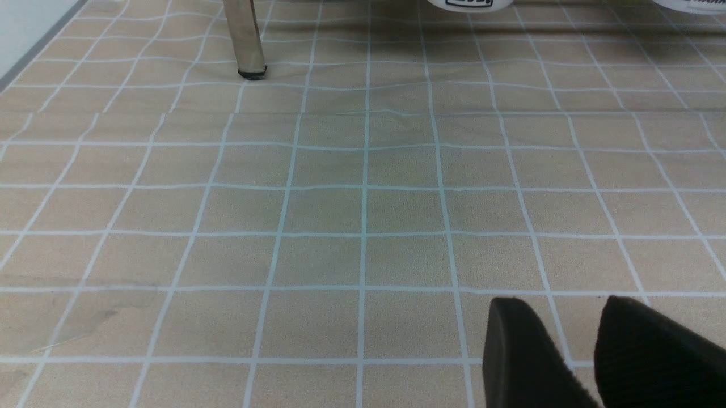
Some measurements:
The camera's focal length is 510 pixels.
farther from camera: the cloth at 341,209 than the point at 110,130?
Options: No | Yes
No
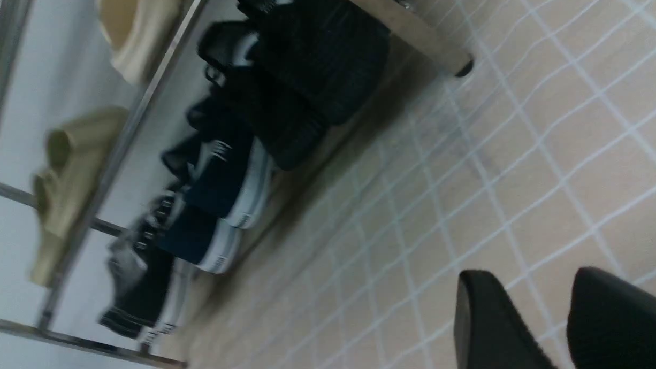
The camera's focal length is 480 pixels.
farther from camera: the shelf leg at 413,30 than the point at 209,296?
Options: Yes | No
No
